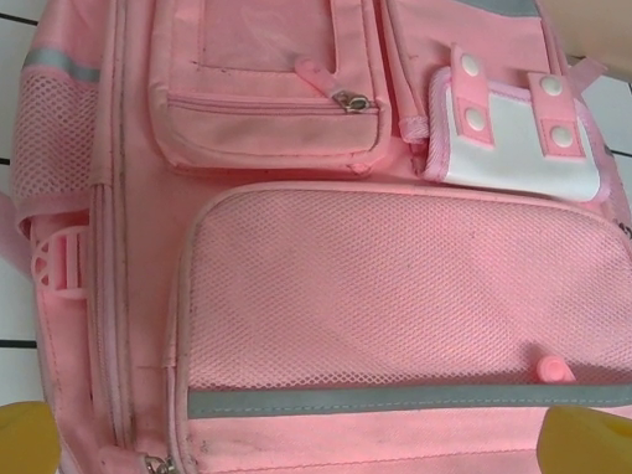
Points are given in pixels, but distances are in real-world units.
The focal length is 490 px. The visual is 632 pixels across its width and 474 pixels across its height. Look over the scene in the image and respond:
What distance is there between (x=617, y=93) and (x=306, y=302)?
1.635ft

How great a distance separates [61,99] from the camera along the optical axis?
0.24 meters

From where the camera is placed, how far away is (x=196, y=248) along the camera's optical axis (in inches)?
7.50

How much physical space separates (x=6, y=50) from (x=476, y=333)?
1.012 ft

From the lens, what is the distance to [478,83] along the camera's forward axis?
268 mm

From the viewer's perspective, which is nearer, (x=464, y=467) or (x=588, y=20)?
(x=464, y=467)

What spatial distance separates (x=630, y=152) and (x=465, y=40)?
31.4 cm

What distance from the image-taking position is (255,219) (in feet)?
0.66

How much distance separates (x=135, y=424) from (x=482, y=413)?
13.9 cm

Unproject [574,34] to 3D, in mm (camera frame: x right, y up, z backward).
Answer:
(265, 208, -517)

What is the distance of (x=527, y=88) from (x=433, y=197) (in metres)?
0.11

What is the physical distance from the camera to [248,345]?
183 millimetres

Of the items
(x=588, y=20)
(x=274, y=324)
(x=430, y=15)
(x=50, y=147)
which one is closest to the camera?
(x=274, y=324)

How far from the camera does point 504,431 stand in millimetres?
203

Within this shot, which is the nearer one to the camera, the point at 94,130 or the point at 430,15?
the point at 94,130

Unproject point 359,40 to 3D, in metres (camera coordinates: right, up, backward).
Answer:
(0.023, 0.104, -0.264)

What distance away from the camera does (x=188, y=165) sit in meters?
0.22

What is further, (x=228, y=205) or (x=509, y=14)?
(x=509, y=14)

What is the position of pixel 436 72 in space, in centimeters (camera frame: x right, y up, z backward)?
(6.2, 8.5, -25.7)

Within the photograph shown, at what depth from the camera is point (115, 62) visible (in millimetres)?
234

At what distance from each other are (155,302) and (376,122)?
131 mm

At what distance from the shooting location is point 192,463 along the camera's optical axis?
0.531 ft

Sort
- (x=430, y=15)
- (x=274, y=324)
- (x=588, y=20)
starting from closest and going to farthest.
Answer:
(x=274, y=324)
(x=430, y=15)
(x=588, y=20)
